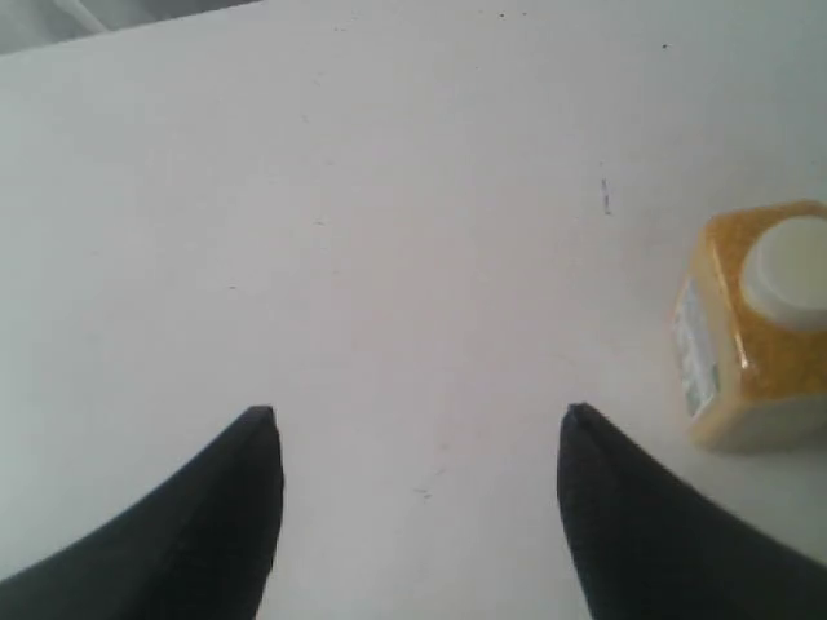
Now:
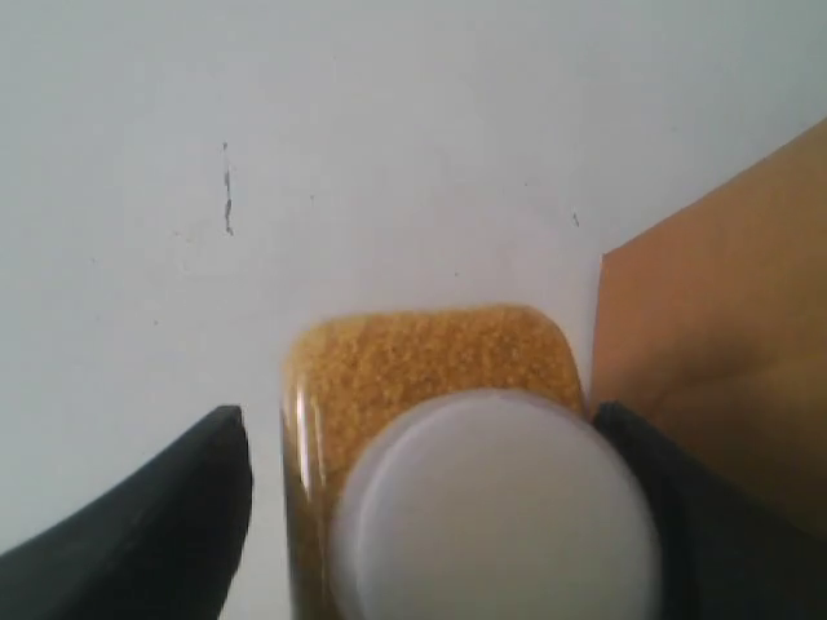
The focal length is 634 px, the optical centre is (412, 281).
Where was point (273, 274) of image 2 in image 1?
[638, 240]
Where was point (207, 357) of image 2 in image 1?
[604, 288]
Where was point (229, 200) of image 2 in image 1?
[606, 195]
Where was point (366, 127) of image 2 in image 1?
[691, 144]
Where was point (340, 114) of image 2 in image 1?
[672, 139]
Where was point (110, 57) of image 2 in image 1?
[526, 127]
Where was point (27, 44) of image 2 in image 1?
[481, 127]
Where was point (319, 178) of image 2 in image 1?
[662, 181]
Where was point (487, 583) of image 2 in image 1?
[801, 282]
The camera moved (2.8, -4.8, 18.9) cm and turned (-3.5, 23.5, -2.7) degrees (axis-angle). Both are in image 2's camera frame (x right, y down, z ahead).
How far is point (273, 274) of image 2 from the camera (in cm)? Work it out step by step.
Match in image 1: (638, 240)
Lens distortion: small
Without the rotation = (638, 240) rotated by (3.5, -23.5, 2.7) degrees = (372, 208)
Shift in x = 372 - 273 = 99 px
Pixels from centre = 372 - 412 = -40 px
Depth = (focal length * move right - pixels from centre * move ahead) / shift = (634 * 2.8 - (-40) * 18.9) / 99 = (1775.2 - (-756)) / 99 = 2531.2 / 99 = 25.6 cm
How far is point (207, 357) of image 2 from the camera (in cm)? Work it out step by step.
Match in image 1: (604, 288)
Lens distortion: small
Without the rotation = (604, 288) rotated by (3.5, -23.5, 2.7) degrees = (339, 252)
Shift in x = 339 - 207 = 132 px
Pixels from centre = 339 - 412 = -73 px
Depth = (focal length * move right - pixels from centre * move ahead) / shift = (634 * 2.8 - (-73) * 18.9) / 132 = (1775.2 - (-1379.7)) / 132 = 3154.9 / 132 = 23.9 cm
